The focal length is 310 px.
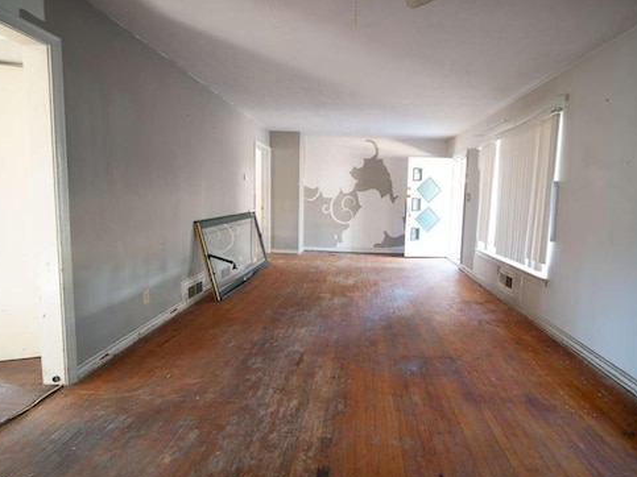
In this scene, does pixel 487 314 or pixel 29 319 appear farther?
pixel 487 314

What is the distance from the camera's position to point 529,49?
2166 mm

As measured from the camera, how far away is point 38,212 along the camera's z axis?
2074 millimetres

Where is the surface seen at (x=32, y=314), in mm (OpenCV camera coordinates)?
(-1938, 515, 2486)

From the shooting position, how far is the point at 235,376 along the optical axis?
7.41 feet

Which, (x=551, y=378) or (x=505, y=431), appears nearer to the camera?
(x=505, y=431)

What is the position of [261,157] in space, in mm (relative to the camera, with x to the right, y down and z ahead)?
(-1013, -1559, 6107)

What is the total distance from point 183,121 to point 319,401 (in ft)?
9.52

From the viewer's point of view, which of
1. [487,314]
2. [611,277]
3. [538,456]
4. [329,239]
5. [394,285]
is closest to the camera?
[538,456]

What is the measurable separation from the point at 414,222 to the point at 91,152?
16.8 feet

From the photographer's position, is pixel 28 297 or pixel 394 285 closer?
pixel 28 297

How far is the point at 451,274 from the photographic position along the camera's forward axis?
192 inches

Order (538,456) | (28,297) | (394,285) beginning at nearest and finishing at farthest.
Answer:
(538,456) < (28,297) < (394,285)

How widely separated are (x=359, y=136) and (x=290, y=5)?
4.40 meters

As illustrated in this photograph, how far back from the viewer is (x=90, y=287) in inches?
91.2

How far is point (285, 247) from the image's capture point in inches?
256

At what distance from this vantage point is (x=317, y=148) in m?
6.45

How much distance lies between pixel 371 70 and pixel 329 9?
1.00 m

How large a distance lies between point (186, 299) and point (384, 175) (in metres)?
4.33

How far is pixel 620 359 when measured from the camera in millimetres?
1888

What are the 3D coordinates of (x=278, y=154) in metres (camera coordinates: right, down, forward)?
(-0.72, -1.67, 6.29)

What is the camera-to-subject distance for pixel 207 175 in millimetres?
3868

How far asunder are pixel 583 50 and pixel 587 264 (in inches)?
65.1
